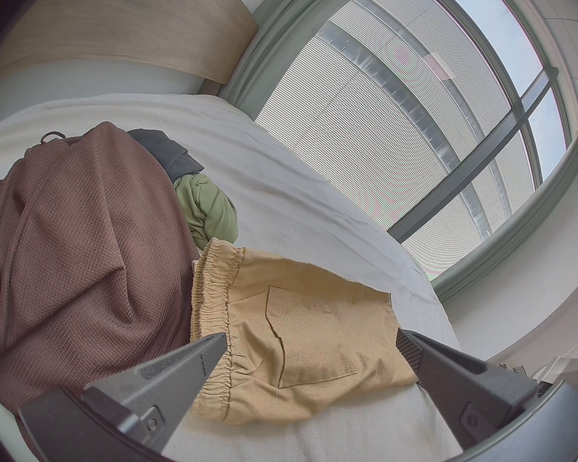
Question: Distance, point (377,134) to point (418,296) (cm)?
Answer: Estimated: 100.8 centimeters.

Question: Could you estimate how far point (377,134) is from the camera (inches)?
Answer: It's roughly 40.7 inches from the lens.

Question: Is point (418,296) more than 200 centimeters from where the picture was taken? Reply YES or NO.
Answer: NO

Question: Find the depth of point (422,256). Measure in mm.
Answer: 1359 millimeters or so.

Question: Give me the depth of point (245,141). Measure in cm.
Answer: Somewhere near 61.0 centimeters.

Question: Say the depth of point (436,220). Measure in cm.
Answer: Depth: 117.6 centimeters.

